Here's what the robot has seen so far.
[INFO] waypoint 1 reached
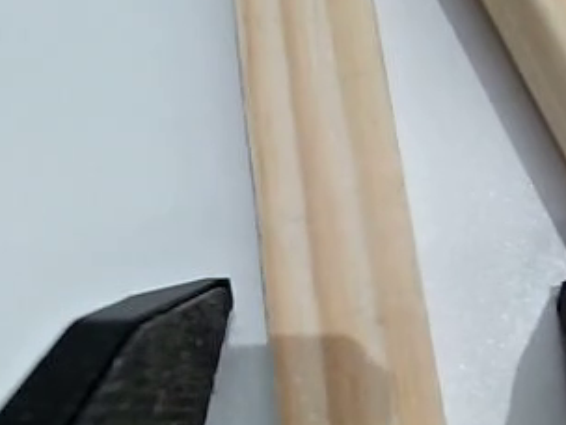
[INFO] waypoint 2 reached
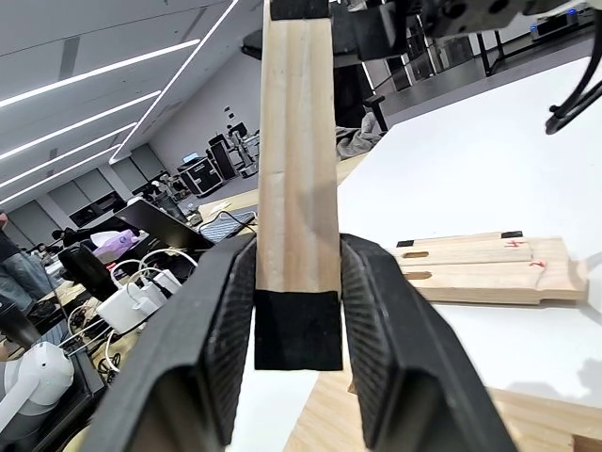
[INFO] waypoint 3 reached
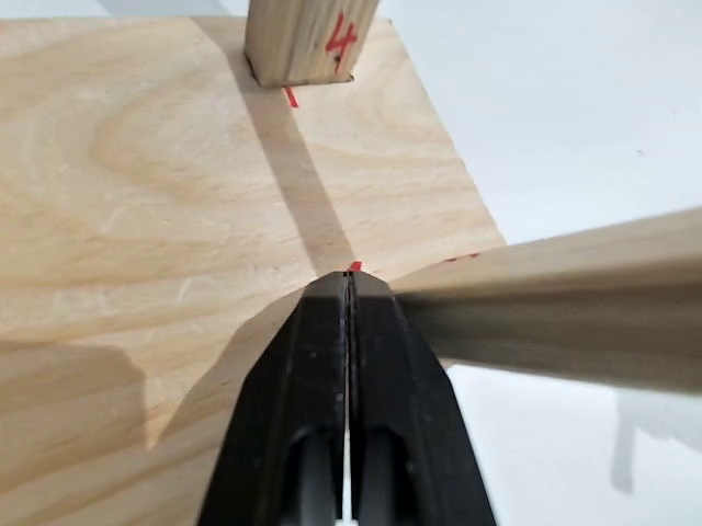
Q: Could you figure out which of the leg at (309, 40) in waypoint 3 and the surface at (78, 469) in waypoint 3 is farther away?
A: Looks like the leg at (309, 40) in waypoint 3.
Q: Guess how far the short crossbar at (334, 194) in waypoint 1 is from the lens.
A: Maybe 3.8 in.
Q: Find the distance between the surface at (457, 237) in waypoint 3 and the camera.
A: About 5.8 in from the camera.
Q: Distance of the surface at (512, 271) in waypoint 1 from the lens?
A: Around 3.8 in.
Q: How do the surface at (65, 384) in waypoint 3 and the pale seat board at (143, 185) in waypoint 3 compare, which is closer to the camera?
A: Going with the surface at (65, 384) in waypoint 3.
